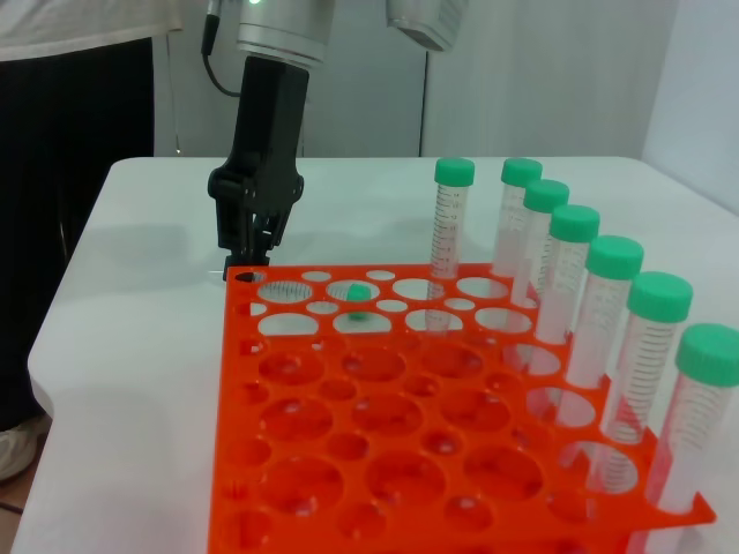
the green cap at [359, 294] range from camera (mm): 379
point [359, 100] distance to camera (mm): 1802
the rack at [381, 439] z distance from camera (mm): 266
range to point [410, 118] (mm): 1843
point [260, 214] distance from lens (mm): 476
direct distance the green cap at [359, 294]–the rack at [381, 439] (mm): 125
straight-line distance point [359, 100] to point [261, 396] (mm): 1593
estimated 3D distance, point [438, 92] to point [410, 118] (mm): 142
